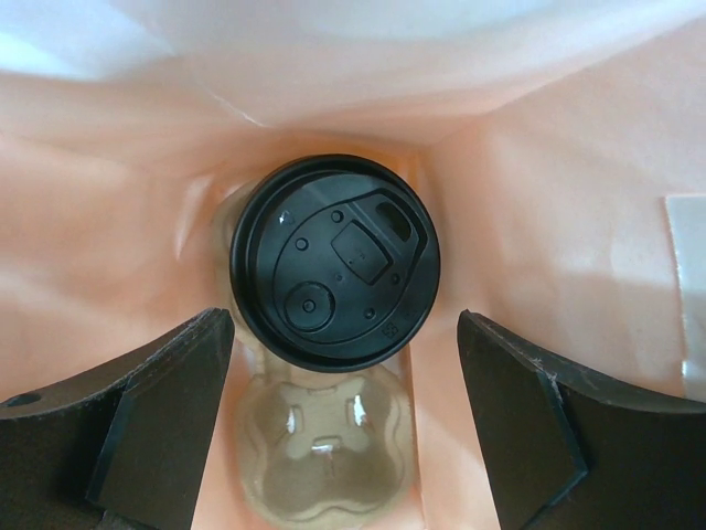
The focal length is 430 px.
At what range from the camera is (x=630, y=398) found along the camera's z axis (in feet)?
0.244

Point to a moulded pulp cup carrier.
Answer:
(320, 468)

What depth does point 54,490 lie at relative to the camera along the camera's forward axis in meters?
0.061

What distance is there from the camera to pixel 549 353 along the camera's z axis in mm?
103

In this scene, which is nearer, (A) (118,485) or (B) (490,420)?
(A) (118,485)

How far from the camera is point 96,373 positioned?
0.090 m

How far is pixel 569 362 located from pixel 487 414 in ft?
0.108

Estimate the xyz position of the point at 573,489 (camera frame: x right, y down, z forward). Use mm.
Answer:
(38, 39, 75)

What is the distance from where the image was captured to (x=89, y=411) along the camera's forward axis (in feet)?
0.225

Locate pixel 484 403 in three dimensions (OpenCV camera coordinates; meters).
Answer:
(0.037, 0.038, 0.122)

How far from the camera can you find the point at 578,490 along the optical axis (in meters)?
0.073

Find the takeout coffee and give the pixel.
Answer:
(334,261)

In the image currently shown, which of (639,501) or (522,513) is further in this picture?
(522,513)

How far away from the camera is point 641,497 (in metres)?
0.061

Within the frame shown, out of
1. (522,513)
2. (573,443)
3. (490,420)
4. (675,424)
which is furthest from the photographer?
(490,420)

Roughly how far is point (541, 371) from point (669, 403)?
2.4 centimetres

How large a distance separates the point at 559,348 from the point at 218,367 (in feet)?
0.322

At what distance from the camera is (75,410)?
0.214ft

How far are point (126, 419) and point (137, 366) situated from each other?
16mm
